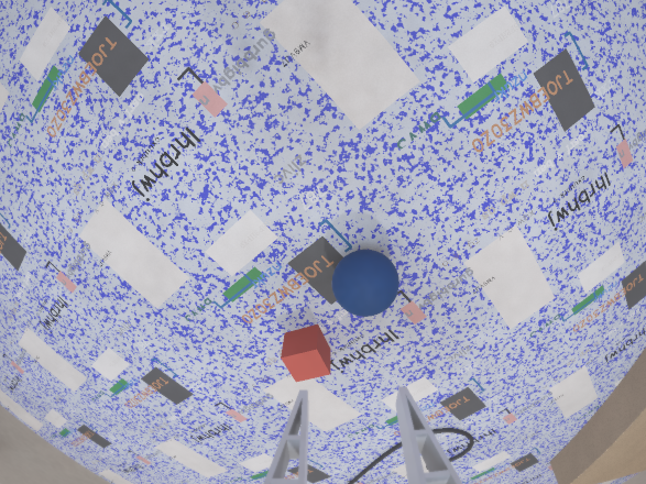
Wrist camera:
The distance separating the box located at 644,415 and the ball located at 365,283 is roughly 35.5 cm.
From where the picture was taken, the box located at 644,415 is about 25.9 cm away.
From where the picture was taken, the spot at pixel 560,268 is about 23.6 cm away.
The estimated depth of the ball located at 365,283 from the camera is 20.0 cm.
